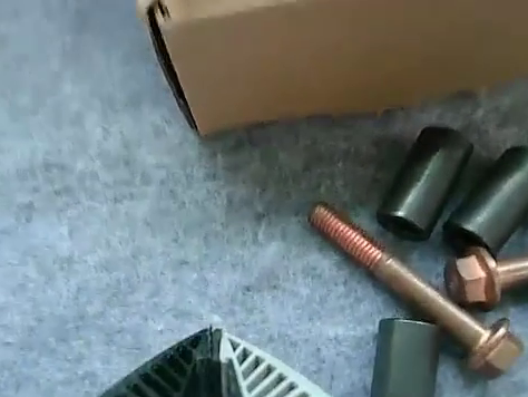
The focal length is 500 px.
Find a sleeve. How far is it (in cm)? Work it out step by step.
Pixel: (404, 378)
Edges: (372, 382), (434, 389)
Size in the image = sqrt((434 - 372)^2 + (389 - 382)^2) = 62 px
Real size: about 1.8 cm
Depth = focal length * real size / size in the image = 500 * 1.8 / 62 = 14.5 cm
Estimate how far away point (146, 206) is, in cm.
19.4
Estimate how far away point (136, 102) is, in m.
0.206
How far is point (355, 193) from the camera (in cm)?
18.1
